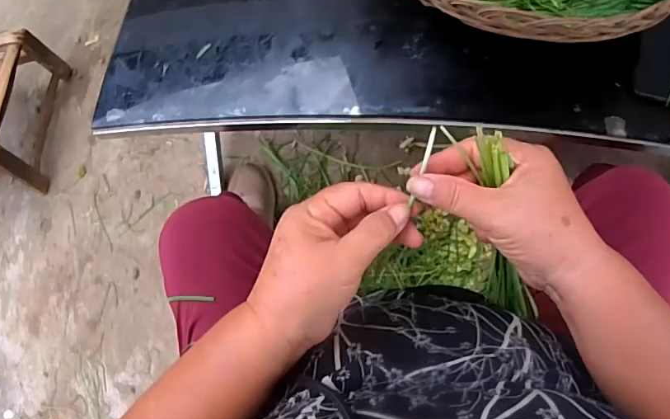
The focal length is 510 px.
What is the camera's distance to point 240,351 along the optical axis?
292 mm

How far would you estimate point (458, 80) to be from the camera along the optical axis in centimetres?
57.4

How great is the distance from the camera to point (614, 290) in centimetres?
26.1

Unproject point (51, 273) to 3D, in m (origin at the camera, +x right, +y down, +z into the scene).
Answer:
(-0.740, 0.142, 1.168)

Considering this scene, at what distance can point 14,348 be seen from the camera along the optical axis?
1141 millimetres

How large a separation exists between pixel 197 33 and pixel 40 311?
0.894 meters

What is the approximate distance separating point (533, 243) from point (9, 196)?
54.64 inches

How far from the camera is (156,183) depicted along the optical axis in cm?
113.3

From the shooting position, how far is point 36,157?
4.030ft

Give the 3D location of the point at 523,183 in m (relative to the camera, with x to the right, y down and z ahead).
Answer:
(0.109, -0.017, 0.282)

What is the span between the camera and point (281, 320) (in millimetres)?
297

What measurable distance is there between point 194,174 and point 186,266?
597 millimetres

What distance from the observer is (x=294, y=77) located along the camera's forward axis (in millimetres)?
611

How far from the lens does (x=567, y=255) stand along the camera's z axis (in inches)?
10.61

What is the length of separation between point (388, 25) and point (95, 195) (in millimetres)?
904

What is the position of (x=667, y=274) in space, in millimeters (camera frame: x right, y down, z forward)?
(343, 57, 441)
